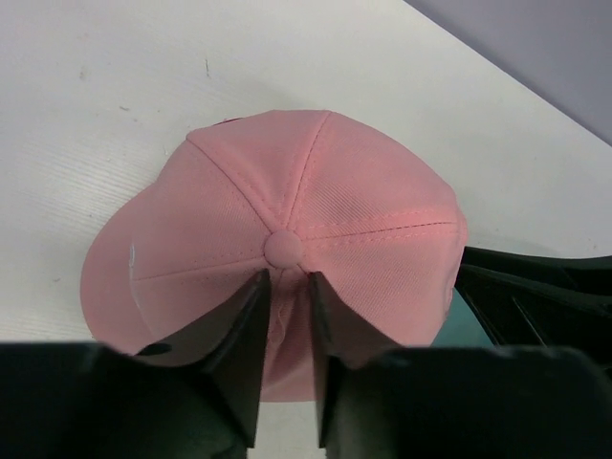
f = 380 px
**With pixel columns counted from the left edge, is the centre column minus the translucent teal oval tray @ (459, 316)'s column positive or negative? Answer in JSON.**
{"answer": "negative"}

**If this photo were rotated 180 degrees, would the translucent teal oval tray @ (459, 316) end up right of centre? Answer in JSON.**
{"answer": "no"}

